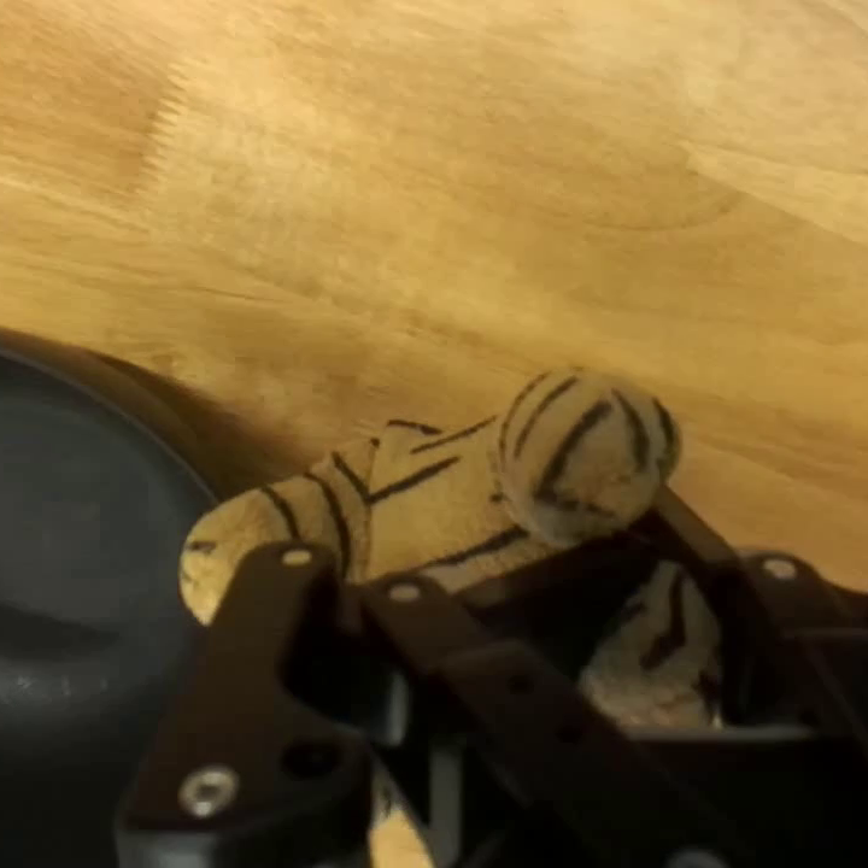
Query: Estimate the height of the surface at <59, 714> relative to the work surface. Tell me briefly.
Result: Relative to the work surface, the height of the surface at <59, 714> is 1.8 cm.
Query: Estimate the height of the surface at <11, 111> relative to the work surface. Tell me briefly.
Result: Relative to the work surface, the height of the surface at <11, 111> is 0.0 cm.
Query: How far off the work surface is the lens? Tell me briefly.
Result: The lens's height over the work surface is 26.6 cm.
